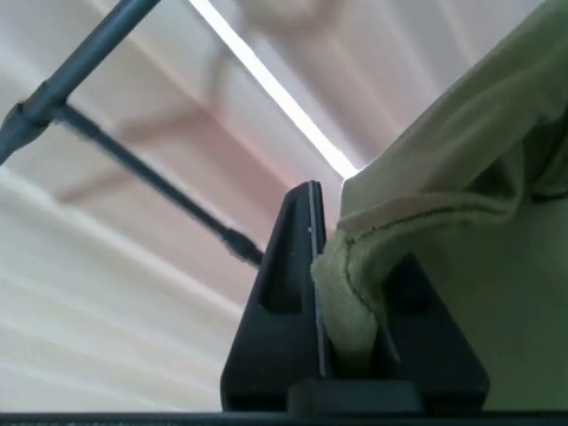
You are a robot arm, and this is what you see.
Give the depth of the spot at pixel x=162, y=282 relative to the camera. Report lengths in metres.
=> Somewhere near 0.864 metres.
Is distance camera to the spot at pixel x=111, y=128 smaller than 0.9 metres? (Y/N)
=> Y
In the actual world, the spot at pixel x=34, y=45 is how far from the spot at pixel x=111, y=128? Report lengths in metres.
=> 0.135 metres or so.
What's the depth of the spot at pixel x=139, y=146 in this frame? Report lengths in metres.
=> Maybe 0.609 metres.
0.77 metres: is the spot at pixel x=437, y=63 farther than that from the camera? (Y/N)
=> N
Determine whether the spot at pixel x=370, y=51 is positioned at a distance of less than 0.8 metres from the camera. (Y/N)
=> Y
